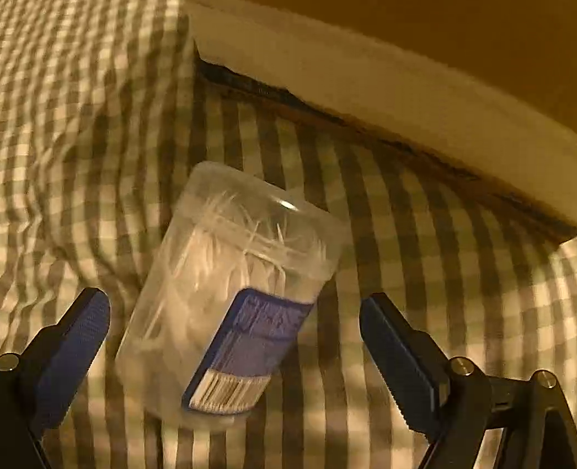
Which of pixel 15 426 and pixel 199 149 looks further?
pixel 199 149

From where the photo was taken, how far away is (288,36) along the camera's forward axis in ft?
0.35

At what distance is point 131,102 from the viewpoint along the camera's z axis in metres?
0.18

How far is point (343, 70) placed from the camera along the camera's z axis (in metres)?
0.11

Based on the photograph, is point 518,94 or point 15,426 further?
point 518,94

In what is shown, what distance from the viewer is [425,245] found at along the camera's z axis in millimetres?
139

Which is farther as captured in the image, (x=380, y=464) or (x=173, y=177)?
(x=173, y=177)

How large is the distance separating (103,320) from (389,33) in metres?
0.13

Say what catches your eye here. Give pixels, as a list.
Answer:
- clear jar (230, 313)

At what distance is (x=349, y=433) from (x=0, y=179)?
26.5cm

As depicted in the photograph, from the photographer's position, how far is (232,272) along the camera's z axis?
0.10 m

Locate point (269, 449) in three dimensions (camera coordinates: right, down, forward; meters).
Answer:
(-0.004, 0.096, 0.130)

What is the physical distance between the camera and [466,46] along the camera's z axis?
7.9 centimetres

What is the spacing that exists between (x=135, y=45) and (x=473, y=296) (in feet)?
0.82

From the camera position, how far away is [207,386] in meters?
0.10

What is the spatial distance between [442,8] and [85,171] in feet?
0.62

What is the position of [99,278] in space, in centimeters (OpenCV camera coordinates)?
(-9.5, 2.4, 15.3)

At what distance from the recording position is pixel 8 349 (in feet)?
0.41
